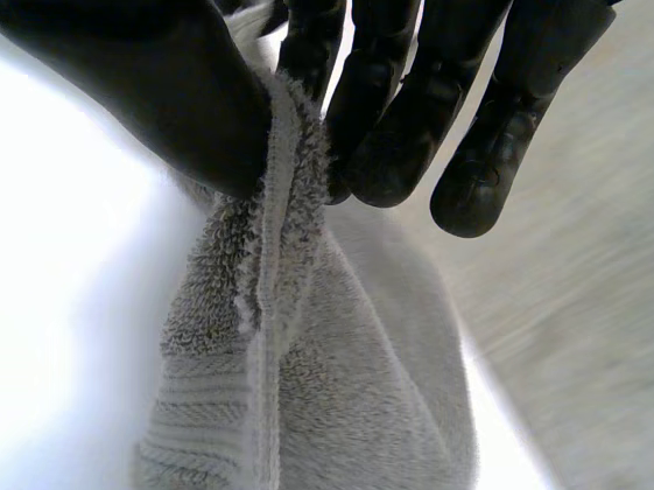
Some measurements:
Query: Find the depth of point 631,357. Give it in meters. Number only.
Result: 0.551
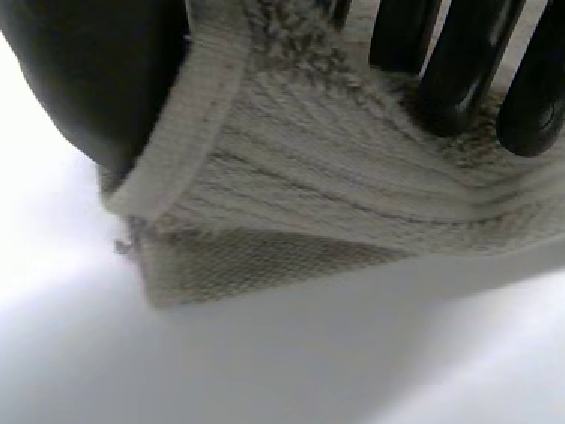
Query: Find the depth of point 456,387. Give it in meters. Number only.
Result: 0.132
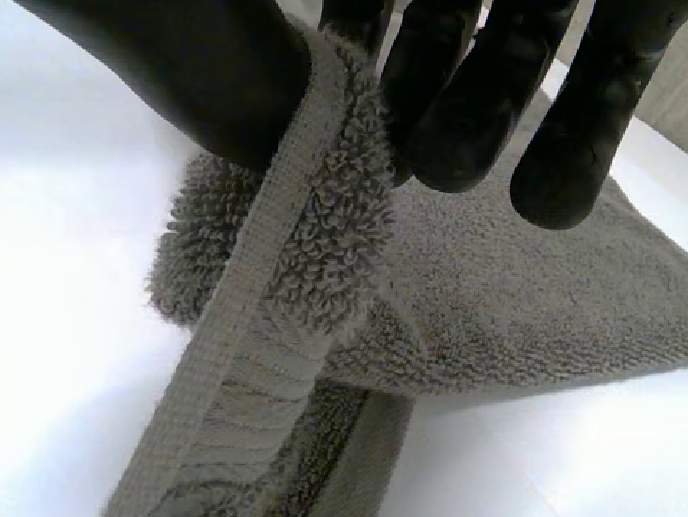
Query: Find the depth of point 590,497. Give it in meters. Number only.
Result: 0.206
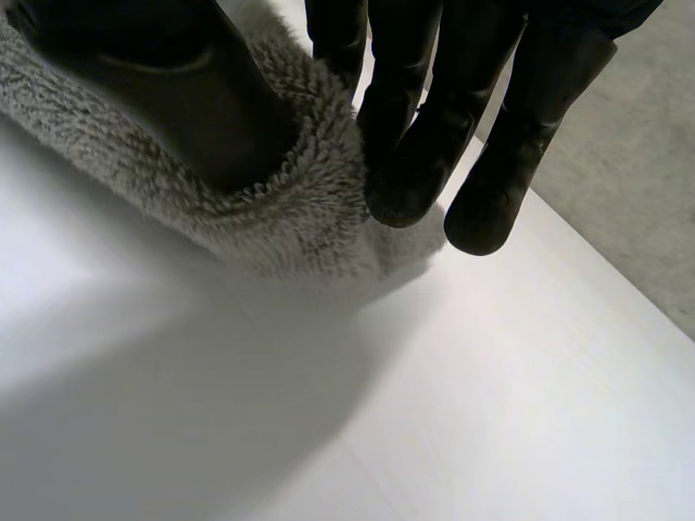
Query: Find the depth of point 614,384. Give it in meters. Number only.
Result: 0.305
